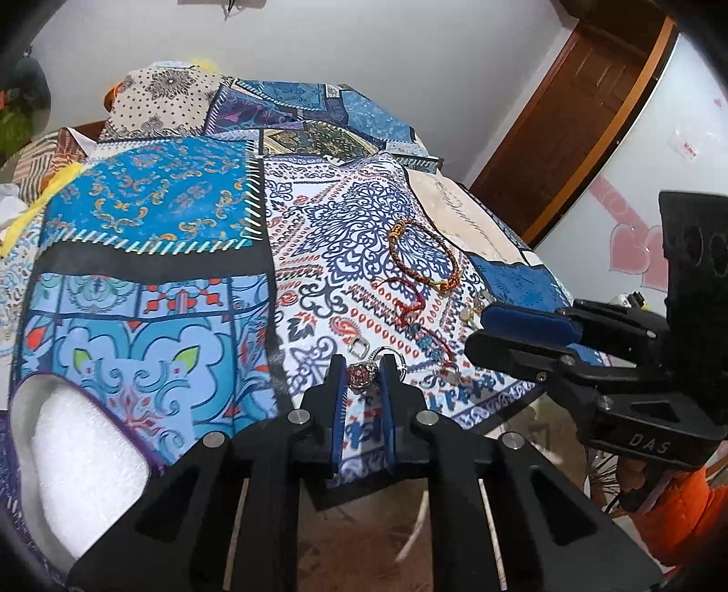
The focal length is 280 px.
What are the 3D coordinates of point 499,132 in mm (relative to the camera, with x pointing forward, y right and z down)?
(1777, 1078, -1289)

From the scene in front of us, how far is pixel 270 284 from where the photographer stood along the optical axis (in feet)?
0.594

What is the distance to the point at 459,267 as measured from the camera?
214mm

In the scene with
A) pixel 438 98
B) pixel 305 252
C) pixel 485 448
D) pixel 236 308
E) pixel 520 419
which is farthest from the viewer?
pixel 438 98

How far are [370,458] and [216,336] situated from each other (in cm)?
11.1

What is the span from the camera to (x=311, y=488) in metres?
0.081

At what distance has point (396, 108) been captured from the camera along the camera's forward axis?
1.422 m

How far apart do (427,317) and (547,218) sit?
1248mm

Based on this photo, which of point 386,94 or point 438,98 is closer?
point 386,94

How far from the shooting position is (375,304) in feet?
0.521

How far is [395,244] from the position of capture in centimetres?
18.9

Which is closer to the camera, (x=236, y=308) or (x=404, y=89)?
(x=236, y=308)

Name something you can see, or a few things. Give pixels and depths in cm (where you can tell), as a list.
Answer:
- patterned cloth [182,292]: 15.7 cm
- white foam-lined box [78,446]
- small charm [448,376]: 14.1 cm
- red stone [362,377]: 12.7 cm
- red-and-gold braided bracelet [421,255]

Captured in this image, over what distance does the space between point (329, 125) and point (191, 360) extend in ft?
1.551

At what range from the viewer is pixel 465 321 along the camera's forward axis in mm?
181

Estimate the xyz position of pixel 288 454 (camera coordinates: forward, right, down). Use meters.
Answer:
(0.063, -0.020, 0.042)

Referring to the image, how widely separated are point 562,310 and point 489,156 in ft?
7.585

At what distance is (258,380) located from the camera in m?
0.115
